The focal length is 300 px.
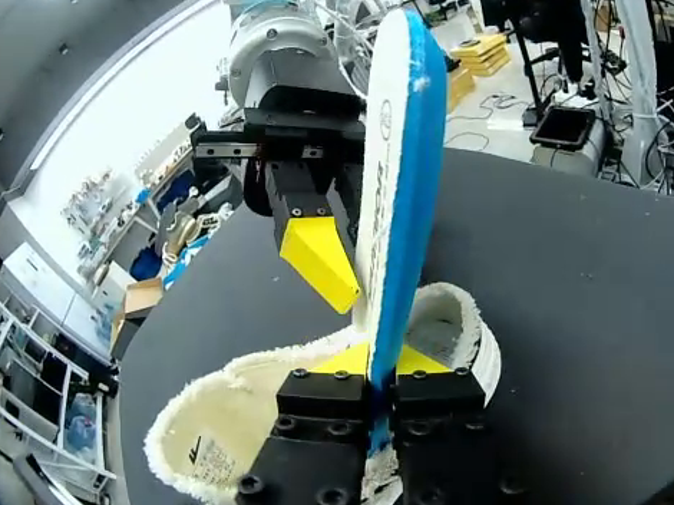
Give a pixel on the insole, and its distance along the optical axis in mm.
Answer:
(389,154), 66 mm

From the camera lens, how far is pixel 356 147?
0.170 meters

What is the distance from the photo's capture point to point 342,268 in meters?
0.121

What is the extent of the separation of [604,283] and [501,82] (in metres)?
2.413

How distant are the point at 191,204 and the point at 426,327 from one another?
1284 mm

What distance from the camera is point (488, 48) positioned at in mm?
1887

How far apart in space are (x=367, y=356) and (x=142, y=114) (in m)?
4.852

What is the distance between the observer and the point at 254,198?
0.689 ft

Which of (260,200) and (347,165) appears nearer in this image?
(347,165)

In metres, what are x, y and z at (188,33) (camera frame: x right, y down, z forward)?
(-2.363, -3.110, 3.218)

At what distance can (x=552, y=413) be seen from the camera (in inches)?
4.68

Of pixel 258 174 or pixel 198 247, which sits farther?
pixel 198 247

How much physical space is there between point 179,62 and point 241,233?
4510mm

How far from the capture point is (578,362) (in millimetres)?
126

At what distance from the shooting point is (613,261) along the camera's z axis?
0.140 metres

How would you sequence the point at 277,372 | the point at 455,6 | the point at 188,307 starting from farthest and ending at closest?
the point at 455,6
the point at 188,307
the point at 277,372

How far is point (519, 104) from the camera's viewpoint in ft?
5.078

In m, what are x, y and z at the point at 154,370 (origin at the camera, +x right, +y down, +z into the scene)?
(-0.311, 0.198, 0.412)
